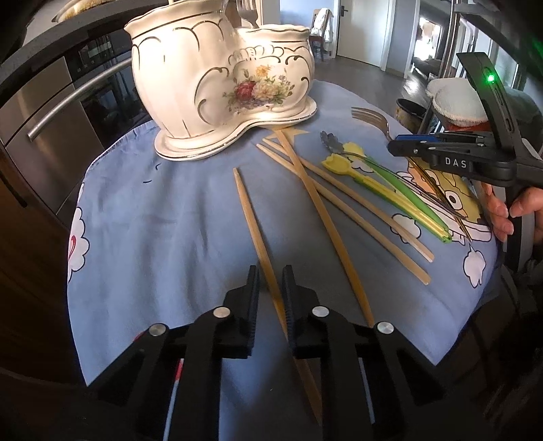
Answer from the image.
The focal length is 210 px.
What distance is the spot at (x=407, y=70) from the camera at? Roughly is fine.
approximately 212 cm
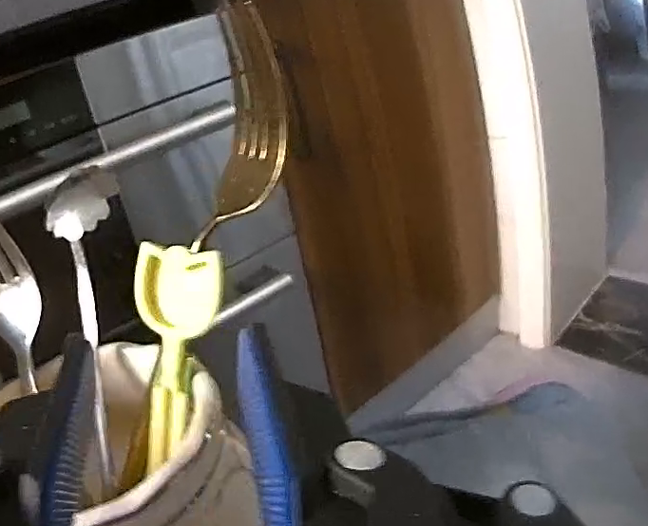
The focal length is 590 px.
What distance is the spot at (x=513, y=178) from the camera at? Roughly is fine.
approximately 98 cm
